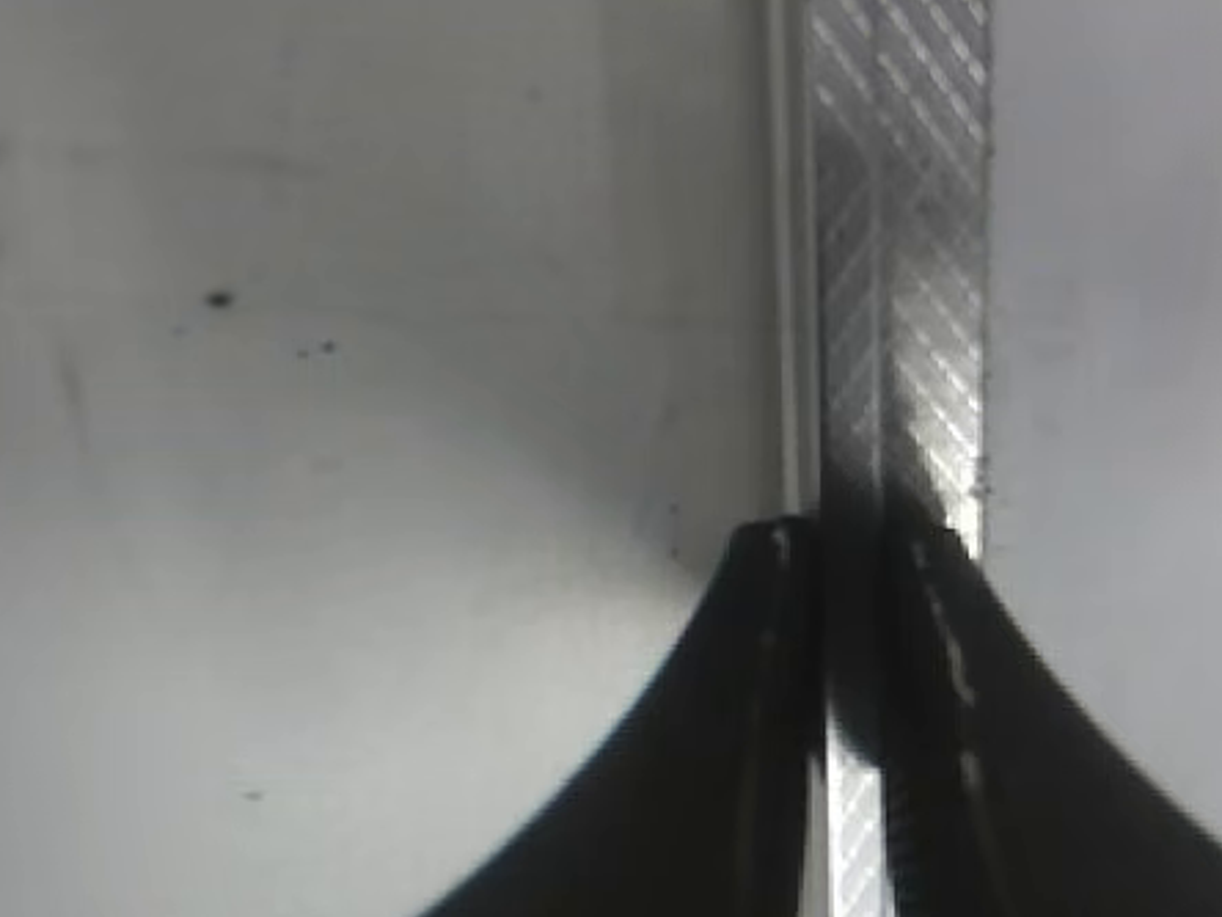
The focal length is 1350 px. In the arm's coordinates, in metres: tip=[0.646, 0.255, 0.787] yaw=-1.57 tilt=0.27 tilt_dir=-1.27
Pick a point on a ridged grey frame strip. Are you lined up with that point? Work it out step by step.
Ridged grey frame strip: pixel (895, 70)
Going straight down, the gripper lands at: (809, 632)
Gap right in the image ~ 0.004 m
Gap up in the image ~ 0.053 m
Image right, in the arm's axes = (cos(yaw), sin(yaw)) = (cos(-1.57), sin(-1.57)) = (0.001, -1.000)
Image up, in the arm's axes = (-sin(yaw), cos(yaw)) = (1.000, 0.001)
Move = gap right * image right + gap up * image up = 0.004 * (0.001, -1.000) + 0.053 * (1.000, 0.001) = (0.053, -0.004) m
Goal = tip + move = (0.646, 0.255) + (0.053, -0.004) = (0.699, 0.251) m
Distance to move = sqrt(0.053**2 + (-0.004)**2) = 0.053 m
Lined up (within 0.02 m)? 0.053 >= 0.02, so no
